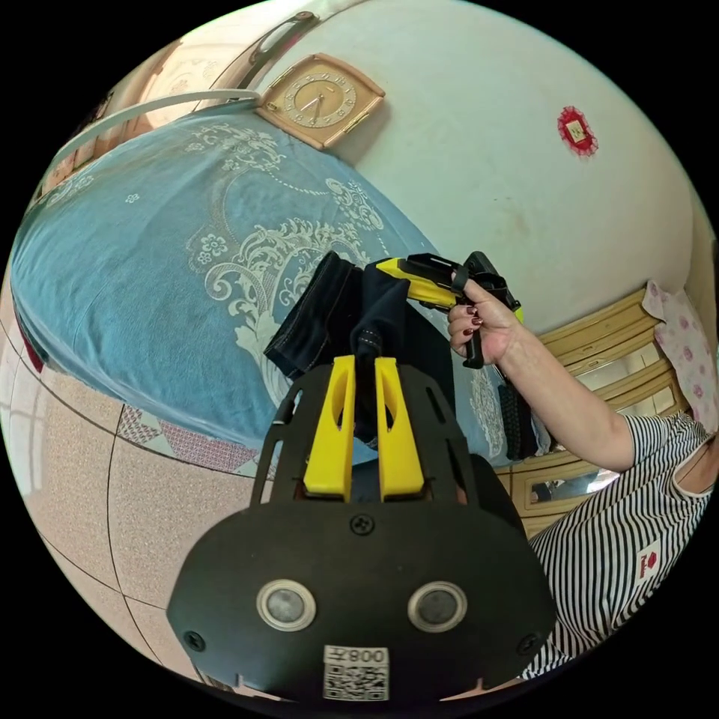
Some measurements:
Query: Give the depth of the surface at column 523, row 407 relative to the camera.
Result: The surface at column 523, row 407 sits about 112.2 cm away.
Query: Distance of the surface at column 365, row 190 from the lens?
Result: 78.4 cm or so.
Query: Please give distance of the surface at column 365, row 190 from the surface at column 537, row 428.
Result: About 192.6 cm, straight-line.
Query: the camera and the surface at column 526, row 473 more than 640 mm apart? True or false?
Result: True
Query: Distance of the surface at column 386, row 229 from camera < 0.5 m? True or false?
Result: False
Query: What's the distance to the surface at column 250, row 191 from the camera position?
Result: 34.2 cm, roughly.
